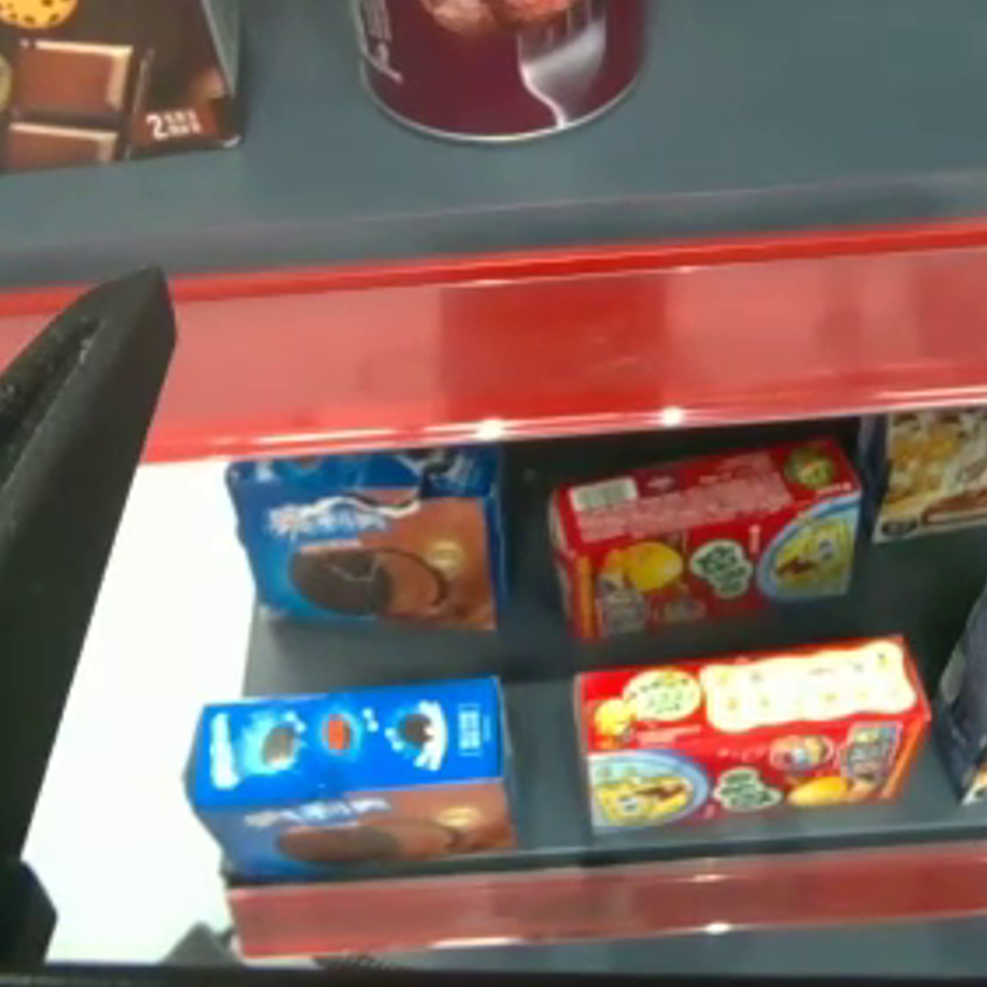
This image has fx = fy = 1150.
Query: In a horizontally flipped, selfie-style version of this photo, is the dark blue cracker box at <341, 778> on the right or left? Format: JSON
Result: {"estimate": "right"}
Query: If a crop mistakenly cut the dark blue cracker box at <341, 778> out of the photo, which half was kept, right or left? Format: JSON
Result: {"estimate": "right"}
